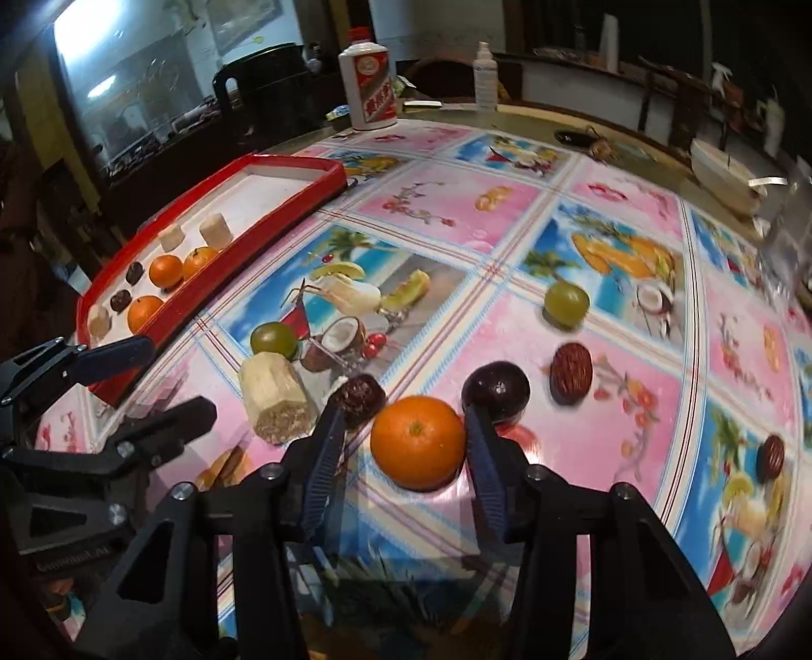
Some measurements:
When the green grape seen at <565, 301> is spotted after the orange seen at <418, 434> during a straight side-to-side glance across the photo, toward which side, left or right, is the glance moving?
Right.
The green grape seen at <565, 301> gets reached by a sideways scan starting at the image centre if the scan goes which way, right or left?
Right.
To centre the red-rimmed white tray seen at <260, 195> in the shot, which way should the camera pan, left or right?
Left.
